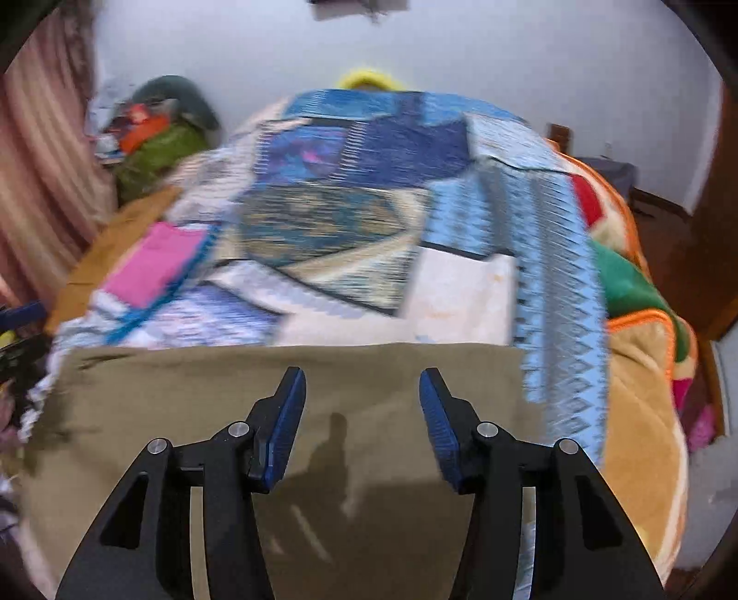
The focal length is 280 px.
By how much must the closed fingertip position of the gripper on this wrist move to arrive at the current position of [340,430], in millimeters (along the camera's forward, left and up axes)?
(21, 13, -33)

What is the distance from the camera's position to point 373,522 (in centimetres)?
11.8

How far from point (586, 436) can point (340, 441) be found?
16.4cm

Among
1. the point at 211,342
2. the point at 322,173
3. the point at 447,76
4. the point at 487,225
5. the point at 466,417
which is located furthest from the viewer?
the point at 447,76

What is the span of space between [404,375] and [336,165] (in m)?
0.373

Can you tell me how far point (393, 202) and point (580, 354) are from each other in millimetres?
219

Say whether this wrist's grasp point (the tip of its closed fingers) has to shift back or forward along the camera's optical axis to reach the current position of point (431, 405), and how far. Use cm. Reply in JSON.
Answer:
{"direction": "back", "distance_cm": 3.0}

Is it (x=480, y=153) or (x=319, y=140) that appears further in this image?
(x=319, y=140)

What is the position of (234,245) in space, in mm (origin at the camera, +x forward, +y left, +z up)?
(246, 118, 58)

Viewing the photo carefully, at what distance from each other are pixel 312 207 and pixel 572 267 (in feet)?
0.817

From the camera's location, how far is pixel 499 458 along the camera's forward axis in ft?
0.204

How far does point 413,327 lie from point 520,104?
53.24 inches

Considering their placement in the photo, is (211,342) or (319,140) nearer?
(211,342)

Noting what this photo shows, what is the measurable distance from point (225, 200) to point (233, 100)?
46.44 inches

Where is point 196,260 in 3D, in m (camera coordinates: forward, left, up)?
(0.298, 0.195, 0.056)

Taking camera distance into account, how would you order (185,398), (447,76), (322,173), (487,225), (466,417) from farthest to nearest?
1. (447,76)
2. (322,173)
3. (487,225)
4. (185,398)
5. (466,417)

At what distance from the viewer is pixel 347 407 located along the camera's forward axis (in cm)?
15.9

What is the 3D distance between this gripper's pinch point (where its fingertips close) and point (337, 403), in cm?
3.9

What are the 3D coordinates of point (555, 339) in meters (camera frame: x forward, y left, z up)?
(0.177, -0.146, -0.024)

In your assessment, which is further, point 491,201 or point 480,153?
point 480,153

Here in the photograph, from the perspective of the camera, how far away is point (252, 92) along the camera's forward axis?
42.03 inches

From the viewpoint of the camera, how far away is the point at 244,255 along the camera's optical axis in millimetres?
227

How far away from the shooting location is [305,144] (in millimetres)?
441

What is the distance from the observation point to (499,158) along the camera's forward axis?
0.922ft

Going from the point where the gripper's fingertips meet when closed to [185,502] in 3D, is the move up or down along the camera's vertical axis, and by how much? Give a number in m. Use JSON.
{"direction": "down", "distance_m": 0.021}

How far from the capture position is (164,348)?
18.6 cm

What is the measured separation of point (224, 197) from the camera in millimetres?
462
